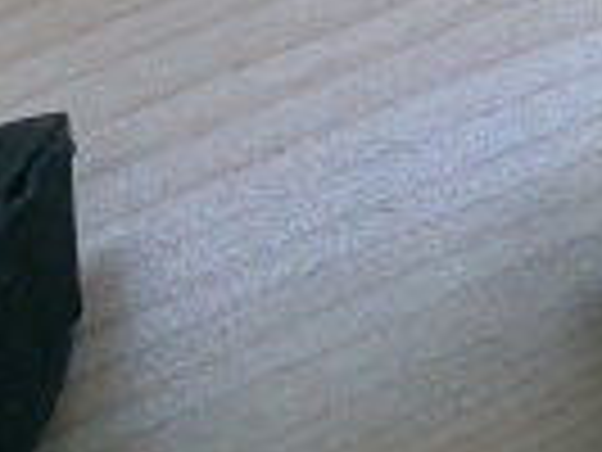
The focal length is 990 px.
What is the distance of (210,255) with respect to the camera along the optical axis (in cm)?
11.1

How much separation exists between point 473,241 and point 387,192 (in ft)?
0.04

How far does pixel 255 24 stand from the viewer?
12.5cm

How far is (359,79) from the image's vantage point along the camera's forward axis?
122 mm

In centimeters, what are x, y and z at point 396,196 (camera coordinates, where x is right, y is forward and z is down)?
(1.1, 11.5, -0.4)

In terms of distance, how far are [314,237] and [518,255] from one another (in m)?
0.02

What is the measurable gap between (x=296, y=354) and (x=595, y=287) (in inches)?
1.34

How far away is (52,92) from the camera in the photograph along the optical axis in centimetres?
11.9

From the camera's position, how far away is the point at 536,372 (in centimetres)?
10.7

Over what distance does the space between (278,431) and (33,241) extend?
0.04m

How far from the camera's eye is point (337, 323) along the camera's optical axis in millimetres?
108

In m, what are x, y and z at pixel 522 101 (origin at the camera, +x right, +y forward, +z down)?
(0.027, 0.121, -0.015)

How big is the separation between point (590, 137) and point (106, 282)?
6.0 centimetres

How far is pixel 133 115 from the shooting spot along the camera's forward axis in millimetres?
118

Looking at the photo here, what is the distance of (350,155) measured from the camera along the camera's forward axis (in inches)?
4.61

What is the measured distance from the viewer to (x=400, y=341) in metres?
0.11

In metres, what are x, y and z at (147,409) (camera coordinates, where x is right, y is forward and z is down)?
(-0.016, 0.104, 0.019)
